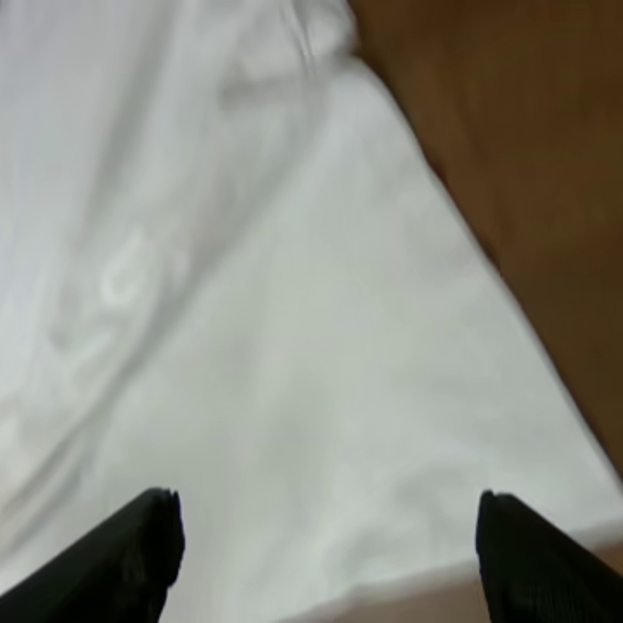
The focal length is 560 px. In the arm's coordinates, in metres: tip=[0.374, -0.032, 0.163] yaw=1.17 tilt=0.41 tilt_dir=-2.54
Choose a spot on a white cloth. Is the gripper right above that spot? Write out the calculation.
White cloth: pixel (166, 295)
Going straight down, the gripper lands at: (465, 310)
Gap right in the image ≈ -0.164 m
Gap up in the image ≈ -0.004 m
Image right, in the arm's axes = (cos(yaw), sin(yaw)) = (cos(1.17), sin(1.17)) = (0.390, 0.921)
Image up, in the arm's axes = (-sin(yaw), cos(yaw)) = (-0.921, 0.390)
Move = gap right × image right + gap up × image up = -0.164 × (0.390, 0.921) + (-0.004) × (-0.921, 0.390) = (-0.060, -0.153) m
Goal = tip + move = (0.374, -0.032) + (-0.060, -0.153) = (0.314, -0.185) m
Length of the move = √((-0.060)² + (-0.153)²) = 0.164 m
Lined up (within 0.02 m)? 0.164 ≥ 0.02, so no
